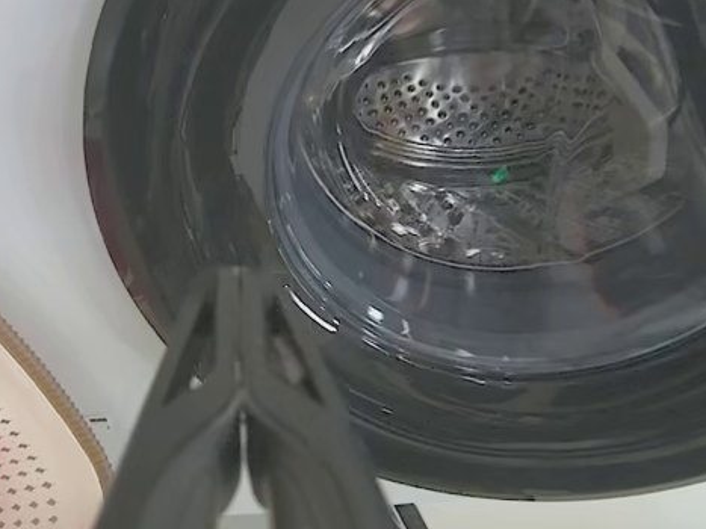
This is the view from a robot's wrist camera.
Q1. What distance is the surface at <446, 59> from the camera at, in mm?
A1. 418

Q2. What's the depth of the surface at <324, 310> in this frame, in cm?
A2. 48.7

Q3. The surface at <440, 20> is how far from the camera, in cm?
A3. 39.8

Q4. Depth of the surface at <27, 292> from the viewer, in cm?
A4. 52.2

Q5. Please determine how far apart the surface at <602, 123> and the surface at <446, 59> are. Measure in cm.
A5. 10.0

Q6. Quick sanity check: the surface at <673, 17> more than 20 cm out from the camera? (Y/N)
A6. Y

